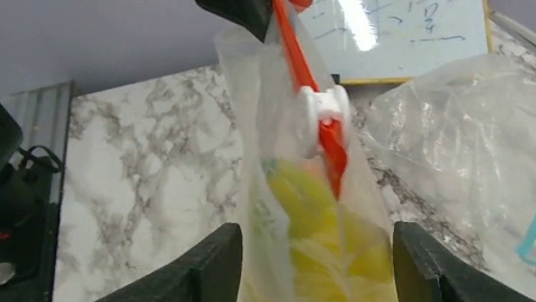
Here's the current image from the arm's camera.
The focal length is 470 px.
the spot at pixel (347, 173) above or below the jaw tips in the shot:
above
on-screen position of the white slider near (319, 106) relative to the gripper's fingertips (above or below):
above
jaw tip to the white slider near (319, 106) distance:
0.058 m
